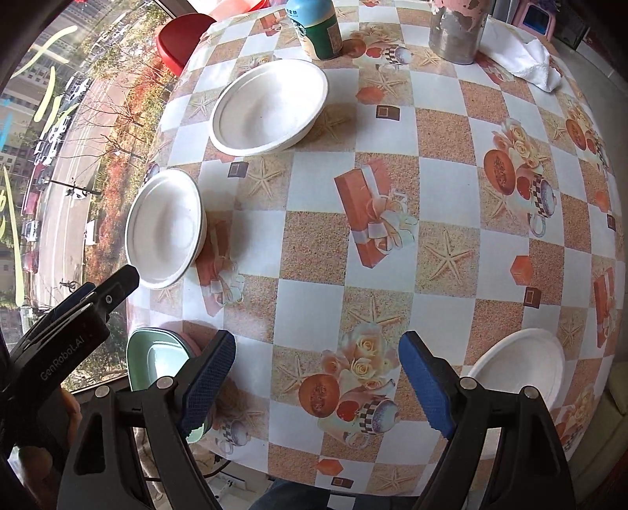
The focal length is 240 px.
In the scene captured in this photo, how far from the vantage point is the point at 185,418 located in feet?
0.197

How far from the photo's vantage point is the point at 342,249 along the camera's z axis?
216mm

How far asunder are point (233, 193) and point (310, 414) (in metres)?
0.247

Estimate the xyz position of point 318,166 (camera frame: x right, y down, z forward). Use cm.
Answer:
(0.2, -9.9, 22.3)

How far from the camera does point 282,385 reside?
0.225m

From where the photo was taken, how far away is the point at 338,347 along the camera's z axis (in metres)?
0.214

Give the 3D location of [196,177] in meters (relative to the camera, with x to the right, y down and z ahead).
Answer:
(-0.148, -0.111, 0.257)

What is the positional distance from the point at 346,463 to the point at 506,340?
0.210 metres

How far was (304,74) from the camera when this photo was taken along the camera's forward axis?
0.190 m

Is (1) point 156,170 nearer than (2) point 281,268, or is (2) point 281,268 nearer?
(2) point 281,268

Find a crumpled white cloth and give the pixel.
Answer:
[526, 62]

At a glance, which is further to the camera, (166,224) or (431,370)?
(166,224)

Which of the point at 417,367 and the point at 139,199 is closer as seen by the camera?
the point at 417,367

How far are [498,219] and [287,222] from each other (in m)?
0.207

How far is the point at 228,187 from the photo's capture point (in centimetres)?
24.6

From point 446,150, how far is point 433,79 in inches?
4.18

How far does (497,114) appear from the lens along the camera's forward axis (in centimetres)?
17.8

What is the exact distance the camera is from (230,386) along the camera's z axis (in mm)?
239
